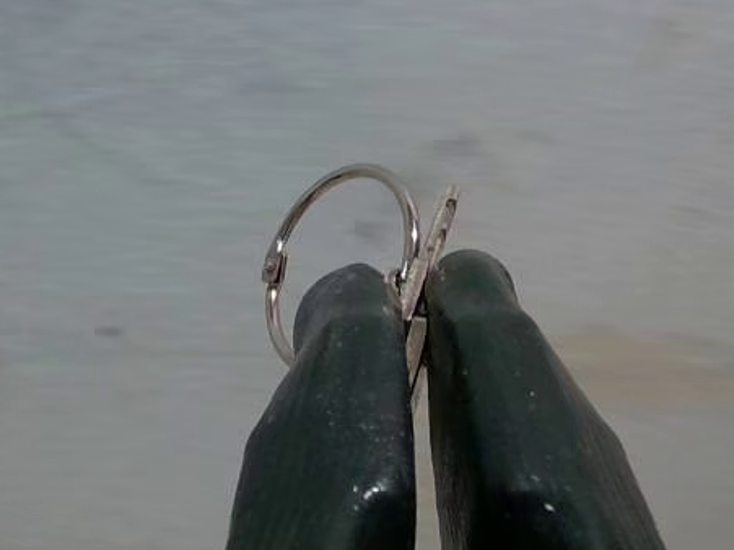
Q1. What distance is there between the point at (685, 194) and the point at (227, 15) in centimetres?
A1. 16.5 centimeters

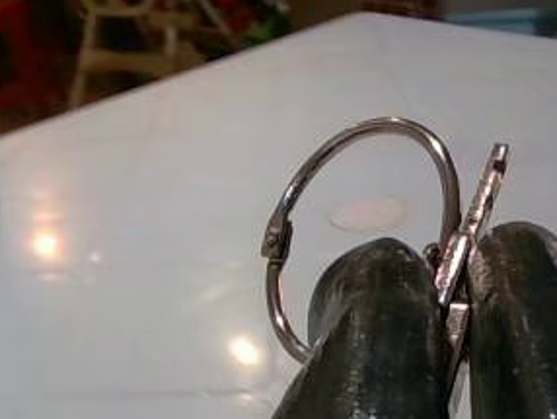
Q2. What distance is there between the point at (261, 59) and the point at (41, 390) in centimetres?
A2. 57.9 centimeters

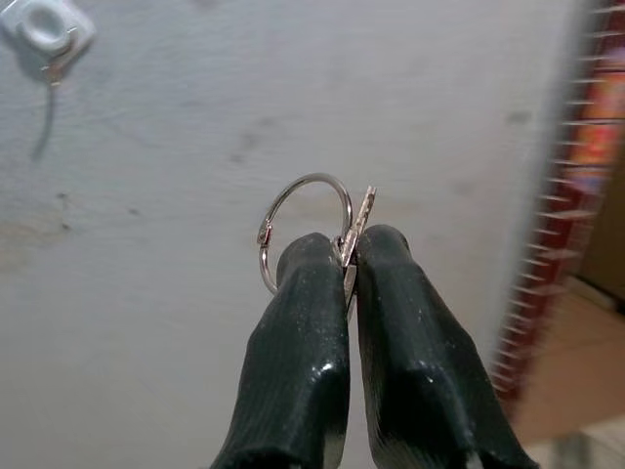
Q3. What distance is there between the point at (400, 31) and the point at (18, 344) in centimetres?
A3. 43.2 centimeters

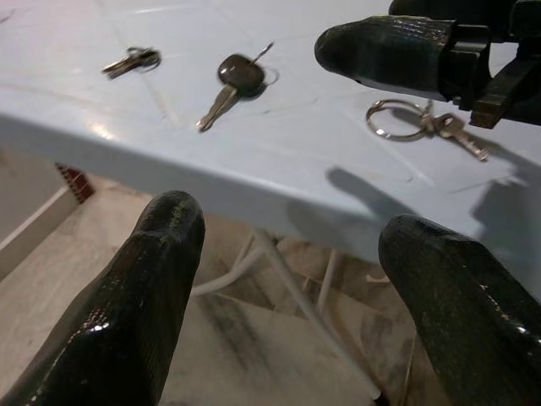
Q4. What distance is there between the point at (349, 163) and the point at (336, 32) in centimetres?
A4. 8.7 centimeters

